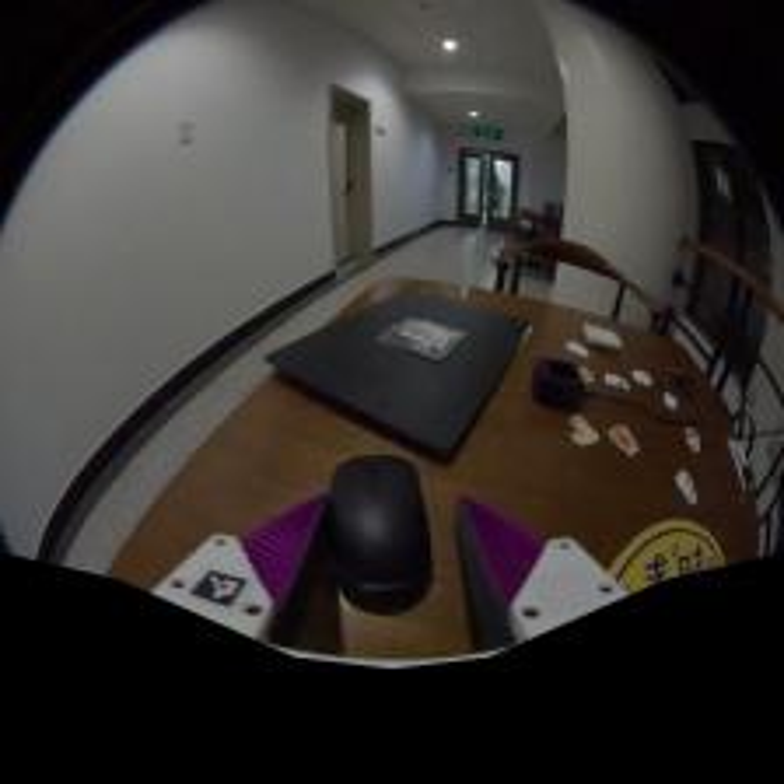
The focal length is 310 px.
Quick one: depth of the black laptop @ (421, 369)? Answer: 31.6 cm
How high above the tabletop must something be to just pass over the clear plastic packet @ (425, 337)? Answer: 1.5 cm
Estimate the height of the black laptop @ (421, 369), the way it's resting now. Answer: 1.9 cm
